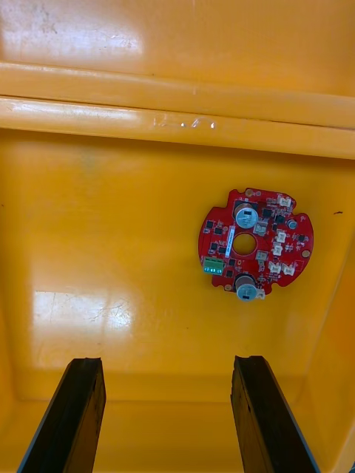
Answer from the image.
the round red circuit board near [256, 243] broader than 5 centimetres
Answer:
yep
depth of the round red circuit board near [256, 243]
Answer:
approx. 9.2 inches
